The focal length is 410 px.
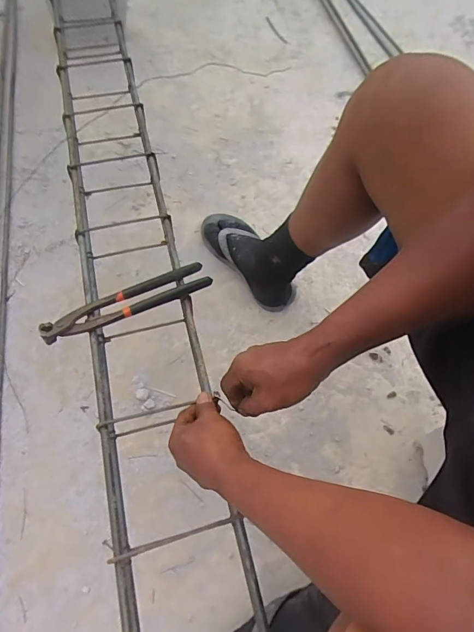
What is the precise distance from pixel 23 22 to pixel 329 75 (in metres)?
1.000

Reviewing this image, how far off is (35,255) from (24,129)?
45.1 centimetres

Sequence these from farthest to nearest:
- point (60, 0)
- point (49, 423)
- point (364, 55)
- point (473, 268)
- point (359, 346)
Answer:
point (364, 55) → point (60, 0) → point (49, 423) → point (359, 346) → point (473, 268)

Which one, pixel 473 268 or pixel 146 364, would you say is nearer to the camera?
pixel 473 268

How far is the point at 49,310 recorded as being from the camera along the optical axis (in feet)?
2.669

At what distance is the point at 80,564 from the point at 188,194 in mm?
758

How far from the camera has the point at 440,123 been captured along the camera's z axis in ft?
1.313

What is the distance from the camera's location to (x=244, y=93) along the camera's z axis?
113.1 cm

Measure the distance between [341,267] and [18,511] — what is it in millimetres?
736

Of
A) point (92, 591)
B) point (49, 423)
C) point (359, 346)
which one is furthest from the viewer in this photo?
point (49, 423)

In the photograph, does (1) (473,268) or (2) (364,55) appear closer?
(1) (473,268)

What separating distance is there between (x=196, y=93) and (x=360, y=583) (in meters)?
1.208

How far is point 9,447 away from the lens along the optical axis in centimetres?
67.7

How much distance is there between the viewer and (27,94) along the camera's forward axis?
3.838ft

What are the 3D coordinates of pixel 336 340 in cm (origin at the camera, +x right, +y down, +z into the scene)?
(8.9, 2.2, 37.2)

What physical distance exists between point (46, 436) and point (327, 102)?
3.542 feet

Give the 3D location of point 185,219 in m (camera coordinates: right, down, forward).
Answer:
(-0.117, -0.219, 0.939)

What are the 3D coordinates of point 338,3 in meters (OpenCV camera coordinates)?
(0.346, -1.061, 1.401)

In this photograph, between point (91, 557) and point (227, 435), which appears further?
point (91, 557)

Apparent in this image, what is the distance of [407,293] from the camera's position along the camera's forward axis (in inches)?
13.81

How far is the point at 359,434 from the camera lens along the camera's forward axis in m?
0.714

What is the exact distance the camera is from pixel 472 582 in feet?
0.711

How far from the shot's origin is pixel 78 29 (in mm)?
1032
